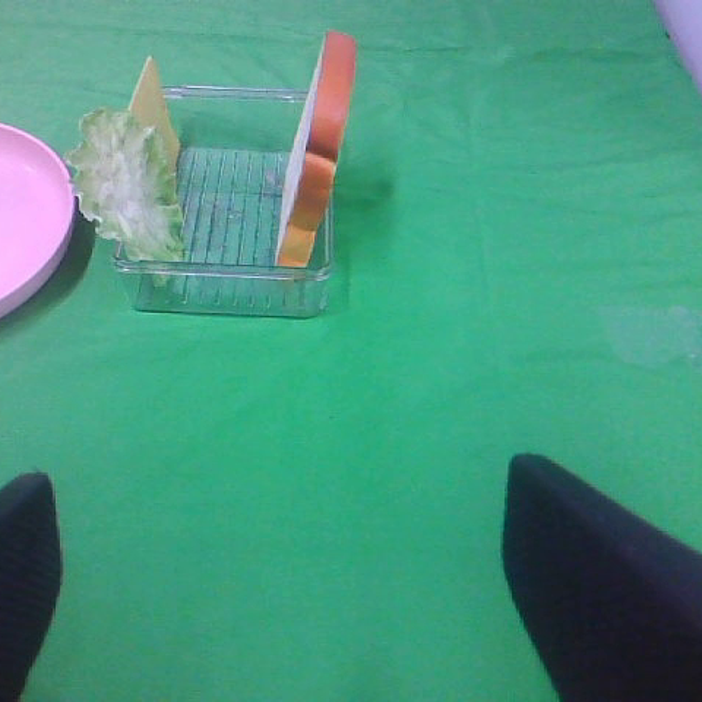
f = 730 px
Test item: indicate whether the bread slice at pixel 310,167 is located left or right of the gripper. Right
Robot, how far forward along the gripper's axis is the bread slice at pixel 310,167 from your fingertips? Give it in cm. 32 centimetres
